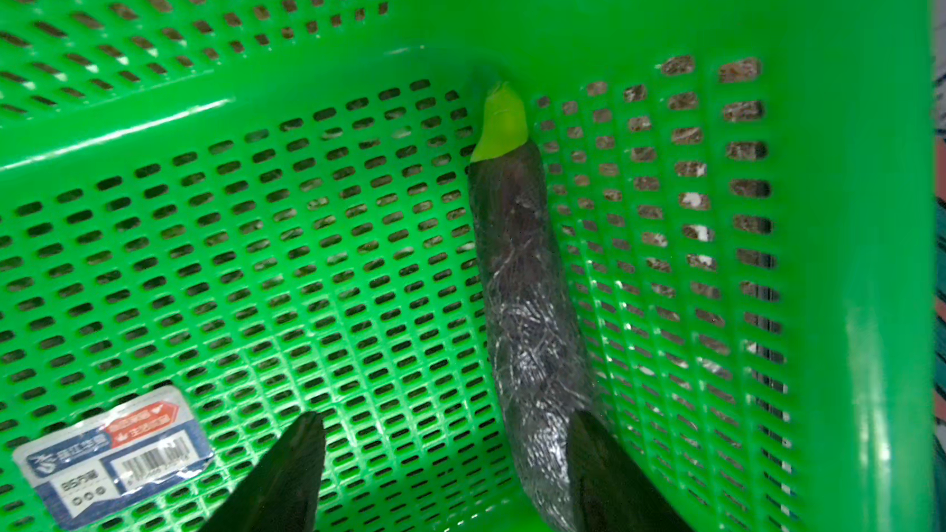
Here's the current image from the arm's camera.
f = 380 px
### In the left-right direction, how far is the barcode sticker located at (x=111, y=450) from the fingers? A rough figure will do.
5 inches to the left

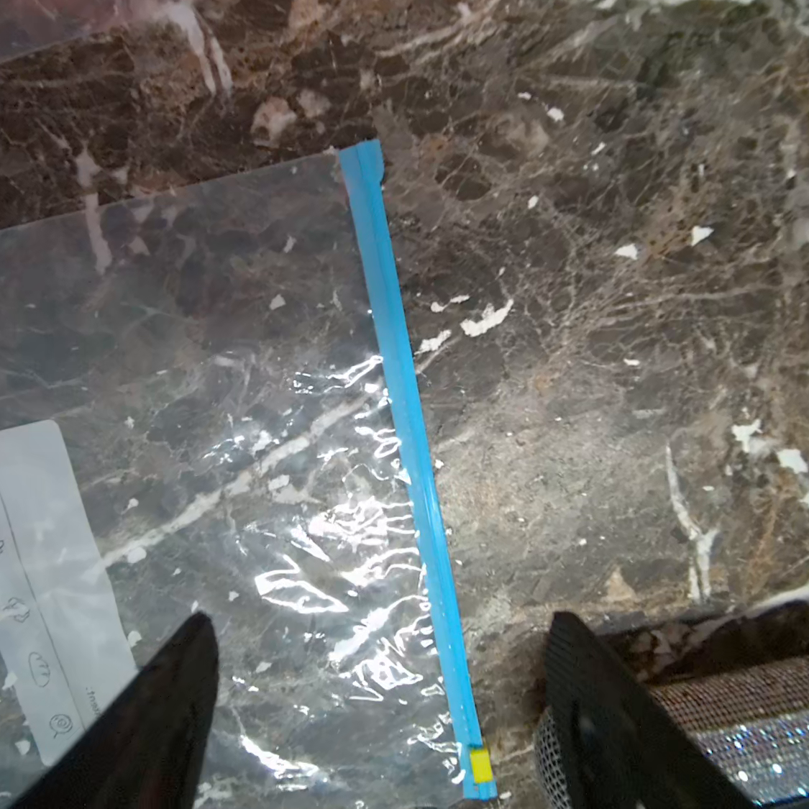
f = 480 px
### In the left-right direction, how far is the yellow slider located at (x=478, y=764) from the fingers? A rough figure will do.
2 inches to the right

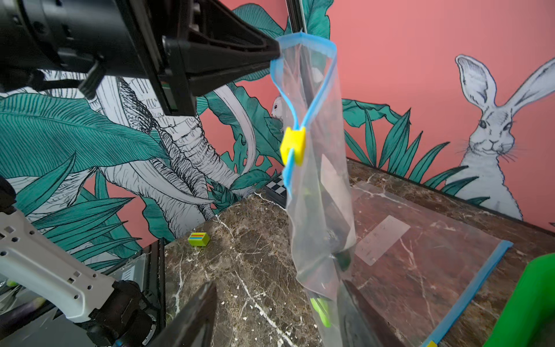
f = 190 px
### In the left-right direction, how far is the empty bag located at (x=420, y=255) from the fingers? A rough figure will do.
12 inches to the right

